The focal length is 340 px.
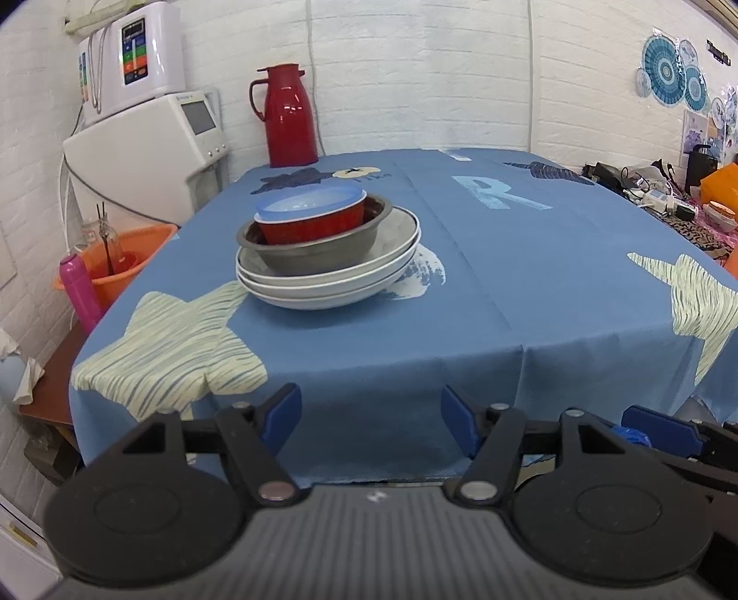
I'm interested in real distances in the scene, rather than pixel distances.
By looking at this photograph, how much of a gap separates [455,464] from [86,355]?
381 millimetres

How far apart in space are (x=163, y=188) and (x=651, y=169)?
1557 mm

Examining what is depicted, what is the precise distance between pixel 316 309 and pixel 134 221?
80.1 cm

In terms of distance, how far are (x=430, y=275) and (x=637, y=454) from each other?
0.945 feet

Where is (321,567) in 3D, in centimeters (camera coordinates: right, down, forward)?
(-0.9, 3.9, 4.1)

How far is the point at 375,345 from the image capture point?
26.0 cm

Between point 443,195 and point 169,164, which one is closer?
point 443,195

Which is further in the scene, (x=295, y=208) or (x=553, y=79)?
(x=553, y=79)

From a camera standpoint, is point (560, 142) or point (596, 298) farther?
point (560, 142)

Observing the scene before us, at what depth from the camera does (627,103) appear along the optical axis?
87.6cm

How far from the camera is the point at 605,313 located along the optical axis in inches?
10.77

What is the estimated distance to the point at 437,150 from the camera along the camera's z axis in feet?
3.056

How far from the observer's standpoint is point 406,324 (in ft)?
0.918

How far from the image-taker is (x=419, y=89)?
0.869m

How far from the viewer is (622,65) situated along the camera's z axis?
30.98 inches

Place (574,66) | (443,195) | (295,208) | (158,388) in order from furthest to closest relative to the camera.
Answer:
(574,66) > (443,195) > (295,208) > (158,388)

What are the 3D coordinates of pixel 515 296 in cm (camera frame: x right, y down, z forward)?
(12.5, -1.1, 30.5)

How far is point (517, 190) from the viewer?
1.901ft

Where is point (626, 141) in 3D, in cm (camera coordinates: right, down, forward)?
(94.4, -64.2, 96.5)

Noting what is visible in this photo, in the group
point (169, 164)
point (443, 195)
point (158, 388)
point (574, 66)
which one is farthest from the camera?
point (574, 66)

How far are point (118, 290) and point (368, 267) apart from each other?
2.041 ft

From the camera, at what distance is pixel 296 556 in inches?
1.68

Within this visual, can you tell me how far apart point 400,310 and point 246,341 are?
0.132 meters
